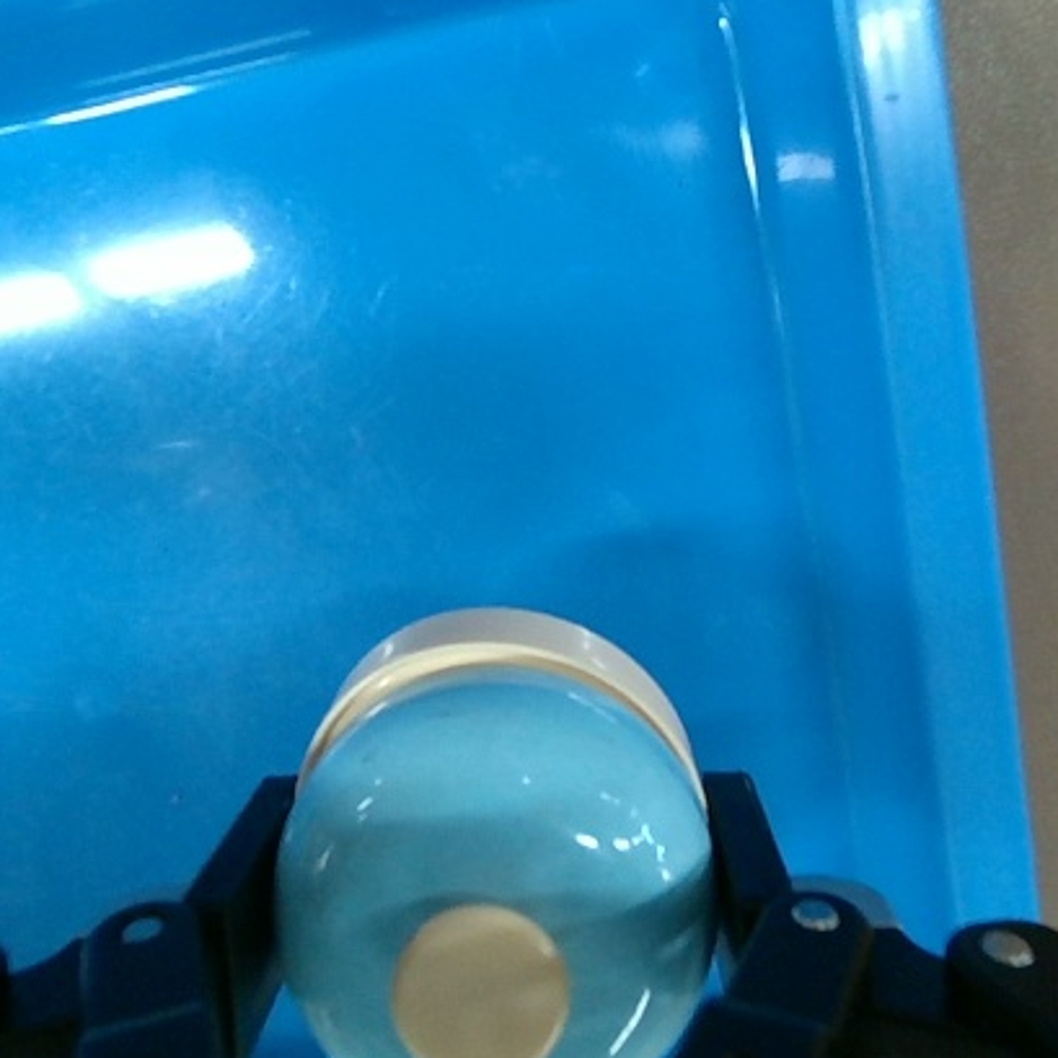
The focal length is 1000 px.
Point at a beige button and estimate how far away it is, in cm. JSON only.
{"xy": [482, 989], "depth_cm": 11.2}
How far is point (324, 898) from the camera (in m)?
0.118
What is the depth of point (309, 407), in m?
0.181
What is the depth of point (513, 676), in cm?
13.0
